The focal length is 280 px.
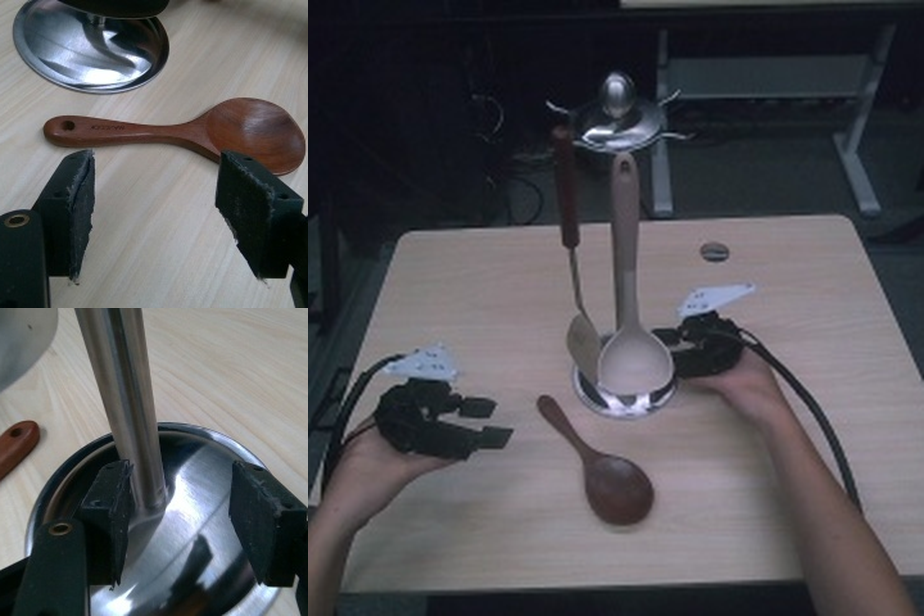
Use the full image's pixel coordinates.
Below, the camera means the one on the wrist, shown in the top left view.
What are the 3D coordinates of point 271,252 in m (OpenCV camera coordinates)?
(0.031, 0.026, 0.077)

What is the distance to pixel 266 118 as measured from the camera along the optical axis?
252 millimetres

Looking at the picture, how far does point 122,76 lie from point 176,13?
0.125 metres

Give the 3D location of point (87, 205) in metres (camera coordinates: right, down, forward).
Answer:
(-0.022, 0.017, 0.089)

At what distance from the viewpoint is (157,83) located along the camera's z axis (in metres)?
0.257

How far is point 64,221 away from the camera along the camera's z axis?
71 mm

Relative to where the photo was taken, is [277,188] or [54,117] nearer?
[277,188]

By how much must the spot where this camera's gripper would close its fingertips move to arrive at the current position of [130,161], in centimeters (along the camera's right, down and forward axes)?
(-1.9, -0.2, 9.9)

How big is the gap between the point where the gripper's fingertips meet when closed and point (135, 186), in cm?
9.3

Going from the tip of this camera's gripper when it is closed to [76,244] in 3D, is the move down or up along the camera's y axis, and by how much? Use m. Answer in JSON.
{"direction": "down", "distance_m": 0.017}

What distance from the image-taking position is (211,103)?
0.861ft

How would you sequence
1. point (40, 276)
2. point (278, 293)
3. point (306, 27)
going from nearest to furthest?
1. point (40, 276)
2. point (278, 293)
3. point (306, 27)

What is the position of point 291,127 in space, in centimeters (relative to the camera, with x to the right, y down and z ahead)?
(11.9, -2.3, 25.2)

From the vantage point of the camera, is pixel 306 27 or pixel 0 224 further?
pixel 306 27

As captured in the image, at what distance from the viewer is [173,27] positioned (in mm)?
302

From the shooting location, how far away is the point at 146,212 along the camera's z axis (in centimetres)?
19.7

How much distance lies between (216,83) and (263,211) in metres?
0.219

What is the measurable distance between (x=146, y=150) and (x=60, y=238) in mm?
152

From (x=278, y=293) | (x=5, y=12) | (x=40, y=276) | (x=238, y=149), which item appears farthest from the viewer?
(x=5, y=12)

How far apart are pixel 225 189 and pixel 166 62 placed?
0.659 feet

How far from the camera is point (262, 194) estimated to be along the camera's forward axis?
7.8cm

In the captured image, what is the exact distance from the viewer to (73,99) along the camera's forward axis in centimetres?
22.6

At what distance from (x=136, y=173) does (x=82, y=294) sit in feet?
0.289

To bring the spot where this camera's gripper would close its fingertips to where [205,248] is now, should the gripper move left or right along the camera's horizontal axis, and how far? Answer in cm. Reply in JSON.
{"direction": "right", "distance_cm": 3.5}

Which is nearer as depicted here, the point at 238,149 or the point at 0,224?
the point at 0,224

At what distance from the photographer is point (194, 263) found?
0.189m
